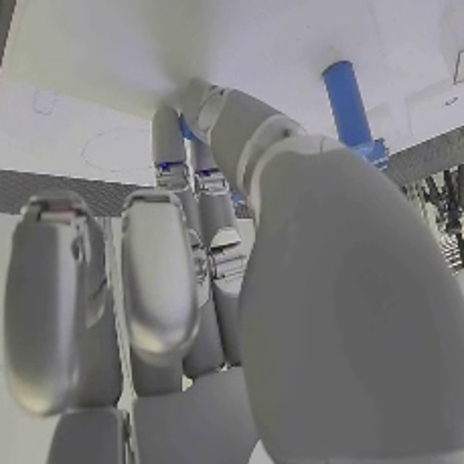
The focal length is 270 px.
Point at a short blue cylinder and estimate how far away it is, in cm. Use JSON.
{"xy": [341, 80], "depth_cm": 12.9}
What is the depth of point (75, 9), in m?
0.072
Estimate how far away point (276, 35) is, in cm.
11.2
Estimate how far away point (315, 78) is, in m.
0.147
